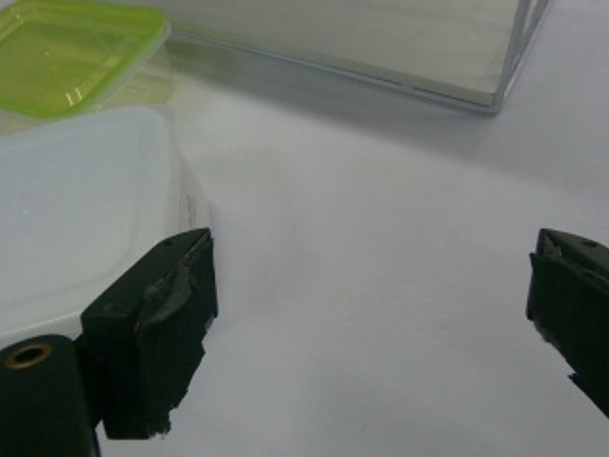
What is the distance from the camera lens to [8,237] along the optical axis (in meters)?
0.175

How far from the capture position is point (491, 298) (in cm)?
18.8

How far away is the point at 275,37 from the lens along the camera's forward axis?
303mm

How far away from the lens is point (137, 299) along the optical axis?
0.232 feet

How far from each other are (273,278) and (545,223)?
14.2 centimetres

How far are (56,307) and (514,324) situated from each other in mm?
185

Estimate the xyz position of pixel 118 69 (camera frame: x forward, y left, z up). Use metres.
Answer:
(0.257, 0.111, 0.096)

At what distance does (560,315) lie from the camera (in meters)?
0.080

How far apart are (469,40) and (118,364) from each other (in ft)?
0.922

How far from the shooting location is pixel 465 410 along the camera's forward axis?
0.543 feet

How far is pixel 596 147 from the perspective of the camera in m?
0.219

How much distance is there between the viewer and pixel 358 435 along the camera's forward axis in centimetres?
16.9

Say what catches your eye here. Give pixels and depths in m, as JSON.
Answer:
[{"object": "white lid", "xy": [39, 237], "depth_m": 0.172}]

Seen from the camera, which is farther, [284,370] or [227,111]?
[227,111]

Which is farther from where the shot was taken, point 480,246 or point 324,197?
point 324,197

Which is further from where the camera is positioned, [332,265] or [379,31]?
[379,31]

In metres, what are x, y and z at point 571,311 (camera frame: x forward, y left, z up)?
(0.076, -0.052, -0.016)

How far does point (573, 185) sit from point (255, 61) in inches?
9.22
